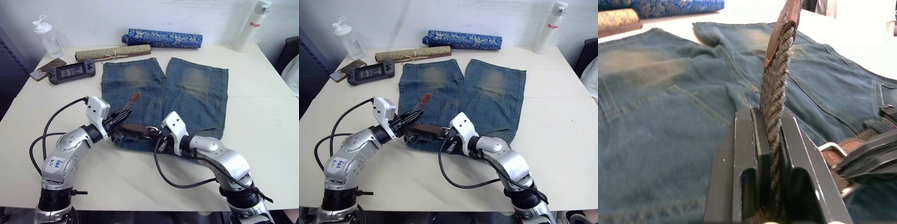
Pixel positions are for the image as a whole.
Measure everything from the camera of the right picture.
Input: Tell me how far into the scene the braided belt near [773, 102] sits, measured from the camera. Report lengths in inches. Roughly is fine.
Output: 3 in.
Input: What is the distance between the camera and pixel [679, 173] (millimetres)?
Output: 165 mm.
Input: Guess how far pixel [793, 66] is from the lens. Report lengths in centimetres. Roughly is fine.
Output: 35 cm.
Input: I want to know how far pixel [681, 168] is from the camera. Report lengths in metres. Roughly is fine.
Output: 0.17 m.
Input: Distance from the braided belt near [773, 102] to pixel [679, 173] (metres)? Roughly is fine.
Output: 0.13 m.
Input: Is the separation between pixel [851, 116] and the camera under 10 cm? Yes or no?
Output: No.
